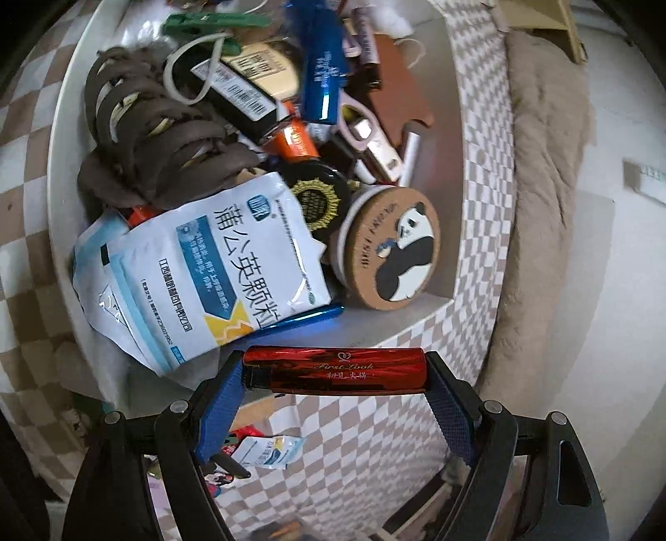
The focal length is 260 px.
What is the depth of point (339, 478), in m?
0.408
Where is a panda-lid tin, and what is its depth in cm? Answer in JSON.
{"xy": [393, 249], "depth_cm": 18.1}
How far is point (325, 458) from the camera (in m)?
0.358
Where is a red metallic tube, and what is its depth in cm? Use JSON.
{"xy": [337, 370], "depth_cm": 10.2}
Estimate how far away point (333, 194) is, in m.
0.129
